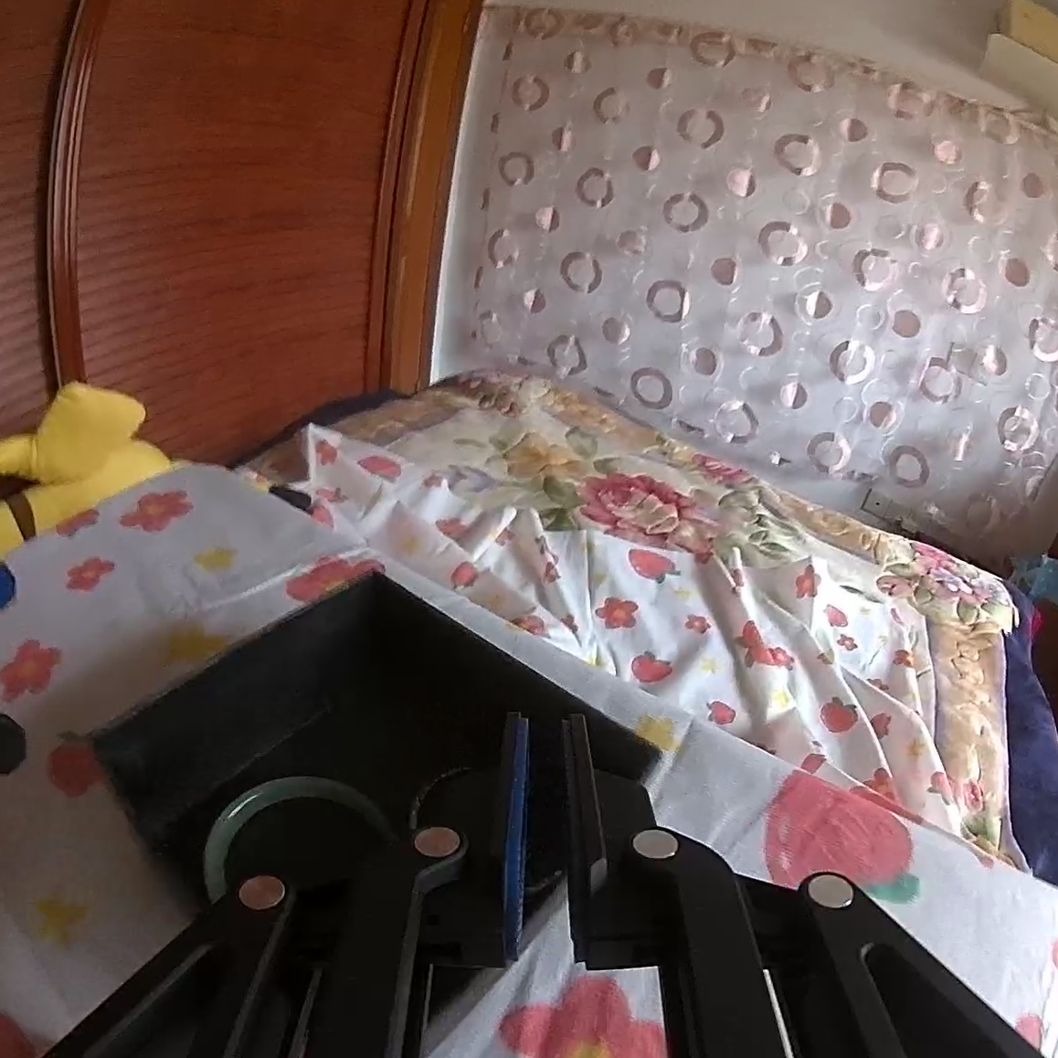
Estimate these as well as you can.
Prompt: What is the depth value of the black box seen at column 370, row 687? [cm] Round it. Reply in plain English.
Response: The black box seen at column 370, row 687 lies at roughly 22 cm from the camera.

